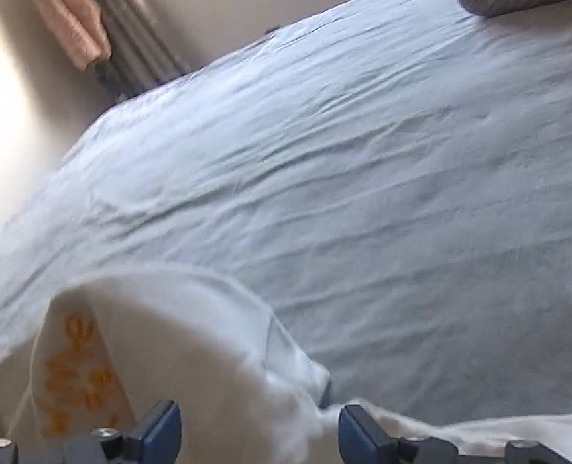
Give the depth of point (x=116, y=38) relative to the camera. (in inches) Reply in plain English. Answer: From the viewpoint of this photo, point (x=116, y=38) is 98.0 inches away.
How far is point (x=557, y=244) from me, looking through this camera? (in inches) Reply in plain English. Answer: Judging by eye, point (x=557, y=244) is 10.3 inches from the camera.
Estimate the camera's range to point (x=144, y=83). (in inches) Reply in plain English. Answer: In this image, the depth of point (x=144, y=83) is roughly 103.8 inches.
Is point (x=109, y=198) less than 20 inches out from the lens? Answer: no
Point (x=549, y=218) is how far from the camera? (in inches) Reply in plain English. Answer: In this image, the depth of point (x=549, y=218) is roughly 11.1 inches.
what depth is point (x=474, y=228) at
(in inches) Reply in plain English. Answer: The distance between the camera and point (x=474, y=228) comes out to 12.2 inches.
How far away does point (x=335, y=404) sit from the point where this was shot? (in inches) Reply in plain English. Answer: The distance between the lens and point (x=335, y=404) is 9.9 inches.
